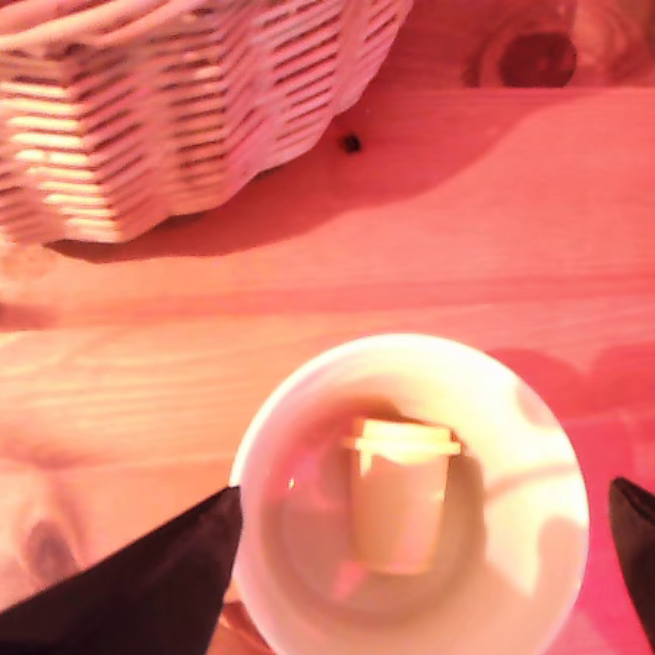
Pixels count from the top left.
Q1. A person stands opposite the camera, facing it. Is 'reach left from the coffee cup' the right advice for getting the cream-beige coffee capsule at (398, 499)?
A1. no

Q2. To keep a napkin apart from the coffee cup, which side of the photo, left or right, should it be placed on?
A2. left

